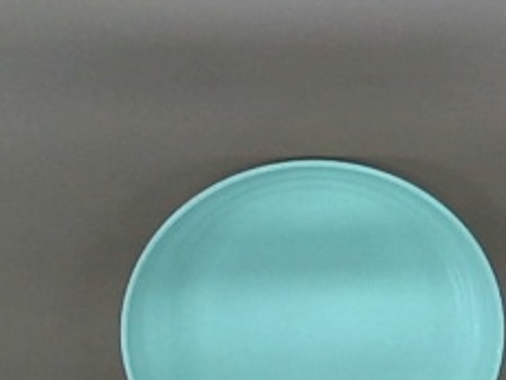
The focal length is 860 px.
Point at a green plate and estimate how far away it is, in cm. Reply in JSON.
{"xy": [311, 330], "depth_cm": 46.2}
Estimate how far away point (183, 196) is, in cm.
44.2
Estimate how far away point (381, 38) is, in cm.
42.3
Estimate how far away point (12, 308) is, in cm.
45.7
